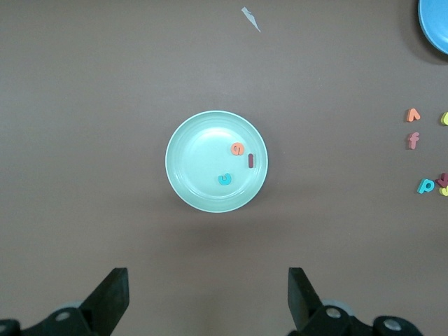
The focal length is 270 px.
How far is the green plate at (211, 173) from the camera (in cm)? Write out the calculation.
Actual span ≈ 19.6 cm
Edges: (216, 110), (216, 212)
Span in pixels = 212 − 110 = 102 px
Distance from the camera = focal length × actual span ÷ span in pixels = 270 × 19.6 ÷ 102 = 51.9 cm
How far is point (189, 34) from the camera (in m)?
0.514
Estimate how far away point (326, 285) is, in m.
0.579
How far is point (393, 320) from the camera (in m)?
0.096
